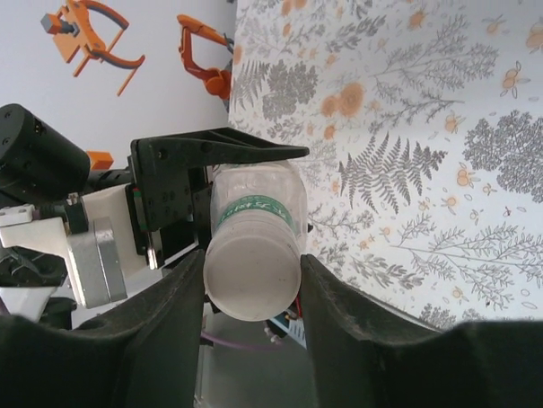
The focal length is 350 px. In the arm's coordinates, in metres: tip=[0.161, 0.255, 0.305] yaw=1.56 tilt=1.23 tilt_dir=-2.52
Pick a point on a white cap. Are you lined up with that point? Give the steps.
White cap: at (252, 271)
Where the gripper would land, going straight down: (253, 259)
Offset right in the picture ≈ 0.010 m
Offset up in the picture ≈ -0.003 m
Picture right, in the arm's axes = (cos(yaw), sin(yaw)) = (cos(1.56), sin(1.56)) = (0.011, 1.000)
Picture up, in the arm's axes = (-sin(yaw), cos(yaw)) = (-1.000, 0.011)
Move = offset right * picture right + offset up * picture up = 0.010 * (0.011, 1.000) + (-0.003) * (-1.000, 0.011) = (0.003, 0.010) m
Target = tip + move = (0.161, 0.255) + (0.003, 0.010) = (0.164, 0.265) m
Distance to move = sqrt(0.003^2 + 0.010^2) = 0.010 m
Lined up (within 0.02 m)? 0.010 < 0.02, so yes
